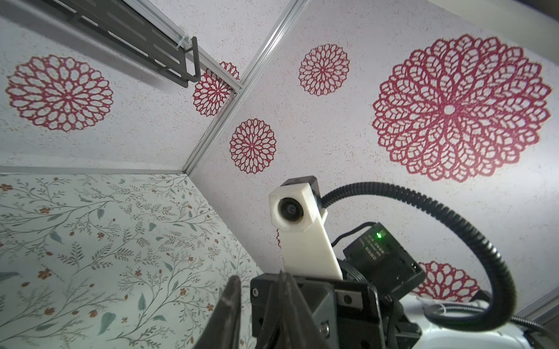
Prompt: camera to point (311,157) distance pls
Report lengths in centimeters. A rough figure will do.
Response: Estimated at 70 cm.

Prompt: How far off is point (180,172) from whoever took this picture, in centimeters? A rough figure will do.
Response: I'd say 86 cm.

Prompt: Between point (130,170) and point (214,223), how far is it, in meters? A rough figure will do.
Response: It comes to 0.33 m.

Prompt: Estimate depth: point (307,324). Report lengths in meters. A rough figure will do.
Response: Somewhere near 0.06 m.

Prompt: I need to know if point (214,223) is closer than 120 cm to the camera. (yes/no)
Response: Yes

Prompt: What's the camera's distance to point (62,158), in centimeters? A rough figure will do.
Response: Depth: 51 cm.

